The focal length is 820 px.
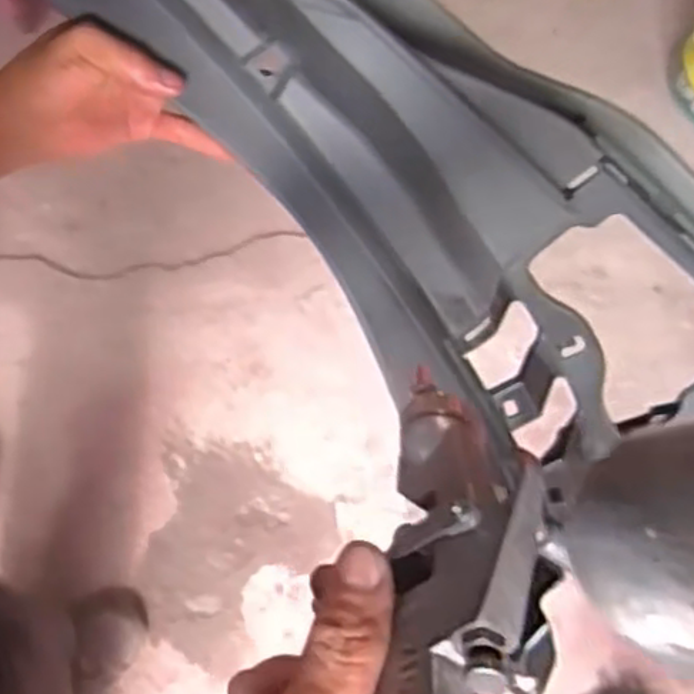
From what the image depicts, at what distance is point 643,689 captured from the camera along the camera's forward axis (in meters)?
1.426

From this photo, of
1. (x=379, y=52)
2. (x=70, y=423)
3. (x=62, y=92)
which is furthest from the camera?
(x=70, y=423)

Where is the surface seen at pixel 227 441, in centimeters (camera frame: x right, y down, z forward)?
(-20.8, 14.7, 139.8)

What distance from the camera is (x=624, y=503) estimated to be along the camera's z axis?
0.948 feet

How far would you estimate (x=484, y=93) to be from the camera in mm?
504

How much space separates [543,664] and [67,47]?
21.11 inches

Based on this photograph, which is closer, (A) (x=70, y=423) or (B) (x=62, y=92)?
(B) (x=62, y=92)

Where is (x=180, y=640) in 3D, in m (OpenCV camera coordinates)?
(-0.266, 0.428, 1.314)

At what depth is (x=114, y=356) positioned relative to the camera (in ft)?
4.688

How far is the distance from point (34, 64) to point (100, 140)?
7.1cm

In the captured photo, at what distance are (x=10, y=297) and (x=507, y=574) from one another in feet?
4.359

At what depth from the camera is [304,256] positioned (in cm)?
155.2

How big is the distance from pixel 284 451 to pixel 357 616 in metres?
1.105

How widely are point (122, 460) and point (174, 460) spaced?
0.087 metres

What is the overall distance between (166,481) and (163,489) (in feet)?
0.047

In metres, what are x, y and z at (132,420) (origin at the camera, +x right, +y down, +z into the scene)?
(-0.369, 0.119, 1.386)

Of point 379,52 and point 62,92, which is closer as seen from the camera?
point 62,92

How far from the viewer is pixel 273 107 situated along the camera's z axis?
0.464 meters

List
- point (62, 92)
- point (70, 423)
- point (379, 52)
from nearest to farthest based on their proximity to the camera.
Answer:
point (62, 92) < point (379, 52) < point (70, 423)

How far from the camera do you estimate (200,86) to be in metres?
0.474

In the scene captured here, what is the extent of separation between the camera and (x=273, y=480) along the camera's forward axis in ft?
4.546

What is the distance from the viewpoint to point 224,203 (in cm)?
162.7
